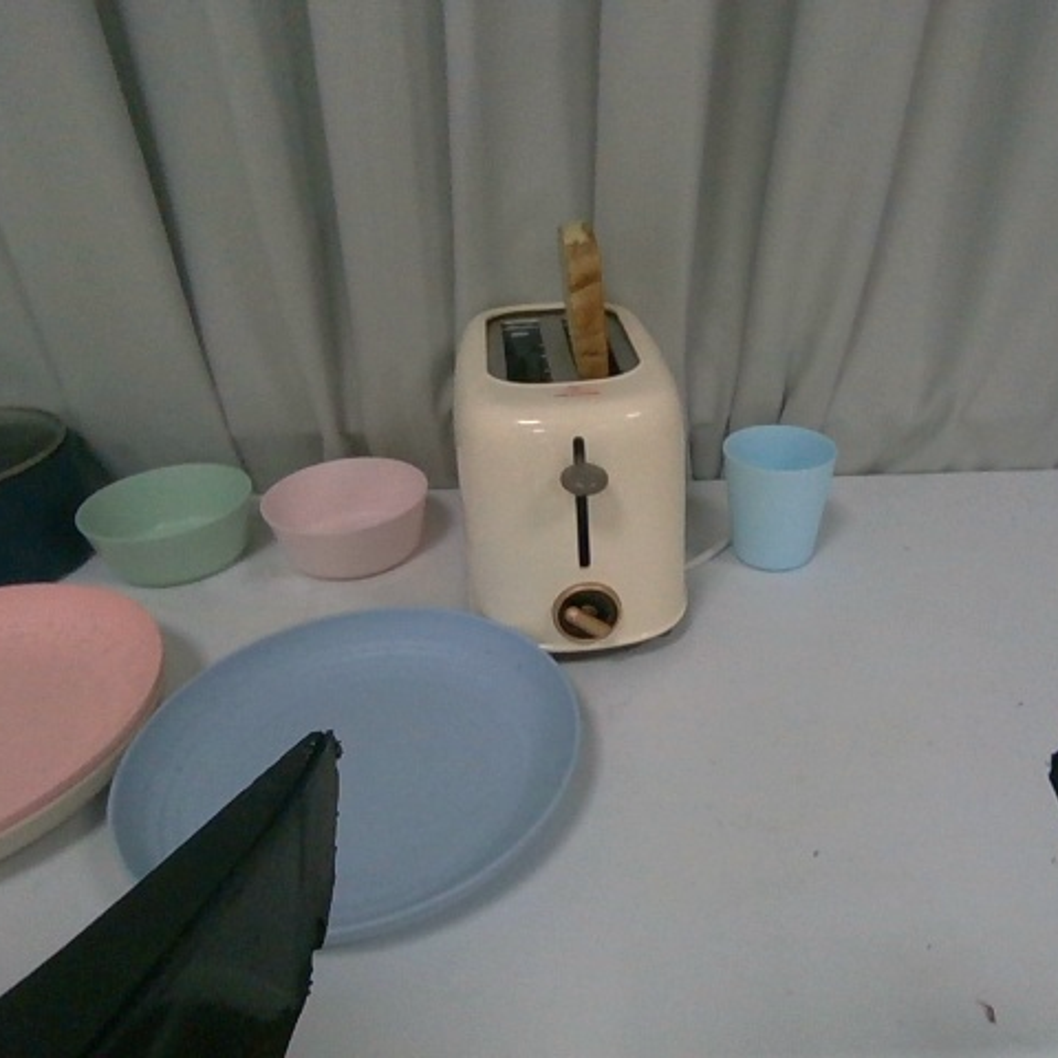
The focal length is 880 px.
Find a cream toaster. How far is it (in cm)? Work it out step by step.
Pixel: (569, 510)
Edge pixels: (459, 483), (683, 471)
Apparent size = √((683 − 459)² + (483 − 471)²) = 224 px
True size ≈ 12.7 cm
Depth = focal length × true size / apparent size = 880 × 12.7 / 224 = 49.9 cm
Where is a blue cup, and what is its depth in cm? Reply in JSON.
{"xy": [779, 497], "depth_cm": 57.9}
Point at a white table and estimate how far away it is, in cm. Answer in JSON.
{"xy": [876, 728], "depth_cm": 48.1}
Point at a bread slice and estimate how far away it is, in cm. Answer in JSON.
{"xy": [583, 300], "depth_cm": 51.1}
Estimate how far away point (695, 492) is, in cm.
71.5
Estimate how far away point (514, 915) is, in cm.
38.3
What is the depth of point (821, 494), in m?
0.586
